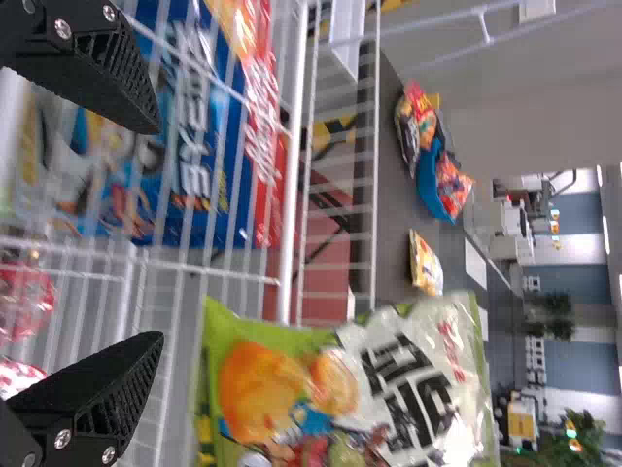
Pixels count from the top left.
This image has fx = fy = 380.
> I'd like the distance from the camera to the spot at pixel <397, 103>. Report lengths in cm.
125.0
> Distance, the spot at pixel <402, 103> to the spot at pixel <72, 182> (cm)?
103.8
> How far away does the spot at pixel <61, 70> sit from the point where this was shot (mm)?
111
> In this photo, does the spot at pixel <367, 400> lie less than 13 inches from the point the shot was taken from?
Yes
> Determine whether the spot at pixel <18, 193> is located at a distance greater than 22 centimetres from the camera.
Yes
